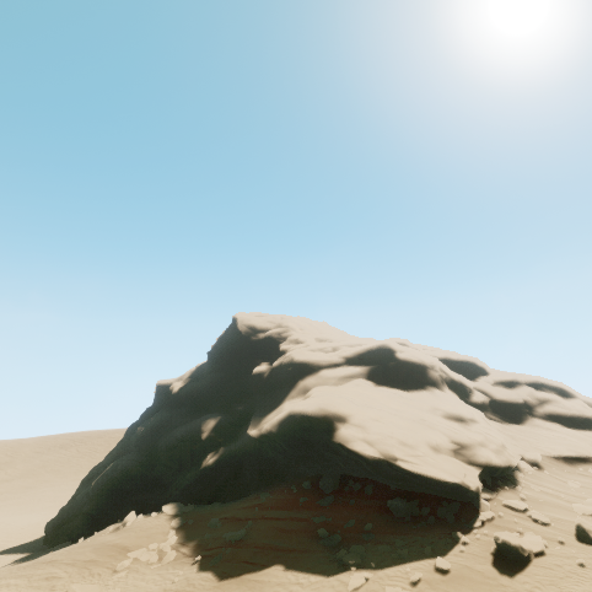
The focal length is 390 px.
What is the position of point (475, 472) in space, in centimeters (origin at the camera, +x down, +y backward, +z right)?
(977, -1999, 971)

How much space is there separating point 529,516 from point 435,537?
5118 millimetres

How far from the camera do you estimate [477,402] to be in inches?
1231

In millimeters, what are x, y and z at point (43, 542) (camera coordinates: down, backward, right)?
(22238, -35700, -22060)

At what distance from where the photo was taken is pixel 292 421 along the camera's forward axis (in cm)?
2577

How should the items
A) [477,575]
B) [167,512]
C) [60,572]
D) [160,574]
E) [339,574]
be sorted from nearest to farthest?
[477,575] → [339,574] → [160,574] → [60,572] → [167,512]

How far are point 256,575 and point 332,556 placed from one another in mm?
3483

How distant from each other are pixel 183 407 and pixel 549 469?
1312 inches

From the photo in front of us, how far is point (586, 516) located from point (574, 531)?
2.27 meters

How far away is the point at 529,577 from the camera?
45.1 ft

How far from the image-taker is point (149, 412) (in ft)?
158

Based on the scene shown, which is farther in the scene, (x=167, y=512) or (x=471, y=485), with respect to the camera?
(x=167, y=512)

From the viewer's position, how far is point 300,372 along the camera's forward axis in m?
33.6

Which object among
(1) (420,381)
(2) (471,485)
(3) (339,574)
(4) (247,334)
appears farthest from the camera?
(4) (247,334)

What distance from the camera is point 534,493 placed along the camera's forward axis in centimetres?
2025

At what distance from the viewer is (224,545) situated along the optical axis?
2044 cm

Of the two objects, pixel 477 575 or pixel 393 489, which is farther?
pixel 393 489

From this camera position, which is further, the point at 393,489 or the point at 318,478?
the point at 318,478

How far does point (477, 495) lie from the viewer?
18.5 metres

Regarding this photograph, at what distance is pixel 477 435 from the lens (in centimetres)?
2250

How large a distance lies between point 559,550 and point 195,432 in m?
27.2

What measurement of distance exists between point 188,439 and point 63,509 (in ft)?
54.1

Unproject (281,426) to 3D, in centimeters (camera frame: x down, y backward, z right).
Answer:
(920, -2626, -86)
